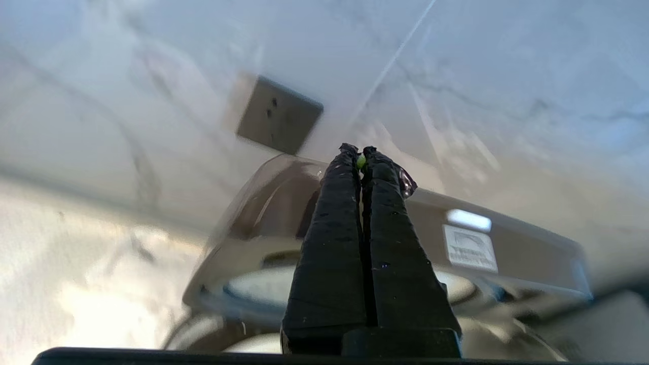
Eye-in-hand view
[request] How far into the scene is the wall socket at (278, 114), counting from the camera?
[reply] 43.3 cm.
[request] How much distance separates the camera from the surface at (630, 69)?
[reply] 40.6 cm.
[request] Depth of the surface at (541, 153) from the viewer?
[reply] 49.2 cm.
[request] depth of the surface at (389, 32)
[reply] 37.0 cm.
[request] Which of the surface at (298, 192) and the surface at (615, 88) is the camera farther from?
[reply] The surface at (615, 88).
[request] Calculate the distance from the surface at (94, 296) to the wall socket at (278, 114).
[reply] 36.8 cm.
[request] The surface at (94, 296) closer than the surface at (438, 229)?
[reply] Nope.
